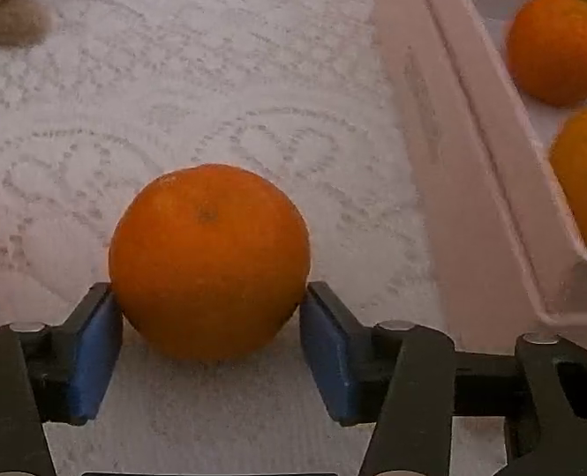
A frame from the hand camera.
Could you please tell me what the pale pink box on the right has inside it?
Orange-coloured fruits

Camera-to-spot at pixel (228, 439) range in centimeters?
15.5 centimetres

Tell me how far into the scene the mandarin seen at (211, 263) sits, measured from the camera. [centimeters]
12.9 centimetres

Need depth of the spot at pixel (226, 379) from the camera. [centimeters]
16.6 centimetres

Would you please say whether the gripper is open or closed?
The gripper is open, with its fingers apart on either side of the fruit.

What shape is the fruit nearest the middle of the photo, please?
It is round and slightly flattened.

